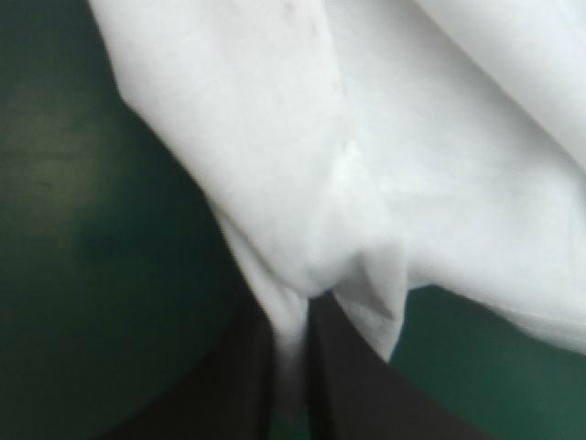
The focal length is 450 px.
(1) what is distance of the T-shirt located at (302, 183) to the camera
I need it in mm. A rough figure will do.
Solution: Depth: 103 millimetres.
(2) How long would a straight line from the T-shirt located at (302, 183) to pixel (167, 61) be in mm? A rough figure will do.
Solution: About 39 millimetres apart.
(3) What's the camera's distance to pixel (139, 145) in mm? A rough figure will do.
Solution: Approximately 100 millimetres.
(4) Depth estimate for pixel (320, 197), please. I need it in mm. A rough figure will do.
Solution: Approximately 105 millimetres.
